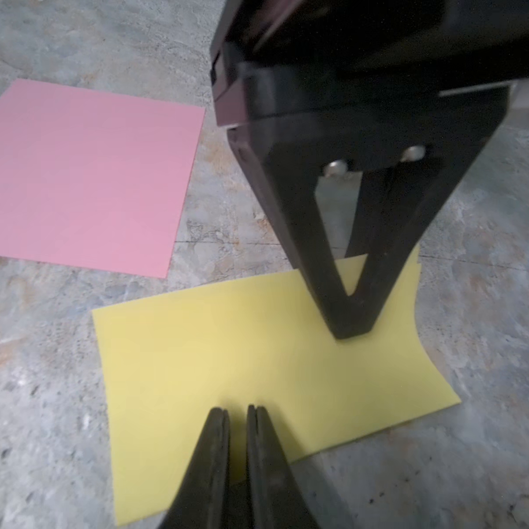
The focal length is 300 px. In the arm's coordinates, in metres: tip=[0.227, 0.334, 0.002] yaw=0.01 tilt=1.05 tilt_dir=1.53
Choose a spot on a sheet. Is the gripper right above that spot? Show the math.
Sheet: pixel (213, 358)
Where the gripper would land: (233, 431)
Error right in the picture ≈ -0.008 m
Error up in the picture ≈ 0.021 m
Picture right, in the arm's axes = (cos(yaw), sin(yaw)) = (cos(0.01), sin(0.01)) = (1.000, 0.010)
Picture up, in the arm's axes = (-sin(yaw), cos(yaw)) = (-0.010, 1.000)
Move = error right · picture right + error up · picture up = -0.008 · (1.000, 0.010) + 0.021 · (-0.010, 1.000) = (-0.008, 0.021) m
Goal = tip + move = (0.227, 0.334) + (-0.008, 0.021) = (0.219, 0.355) m
Distance to move = √((-0.008)² + 0.021²) = 0.022 m
Lined up (within 0.02 m)? 0.022 ≥ 0.02, so no
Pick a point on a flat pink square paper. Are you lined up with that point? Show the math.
Flat pink square paper: pixel (58, 174)
Where the gripper would land: (233, 431)
Error right in the picture ≈ -0.090 m
Error up in the picture ≈ 0.107 m
Picture right, in the arm's axes = (cos(yaw), sin(yaw)) = (cos(0.01), sin(0.01)) = (1.000, 0.010)
Picture up, in the arm's axes = (-sin(yaw), cos(yaw)) = (-0.010, 1.000)
Move = error right · picture right + error up · picture up = -0.090 · (1.000, 0.010) + 0.107 · (-0.010, 1.000) = (-0.091, 0.106) m
Goal = tip + move = (0.227, 0.334) + (-0.091, 0.106) = (0.136, 0.440) m
Distance to move = √((-0.091)² + 0.106²) = 0.140 m
Lined up (within 0.02 m)? 0.140 ≥ 0.02, so no
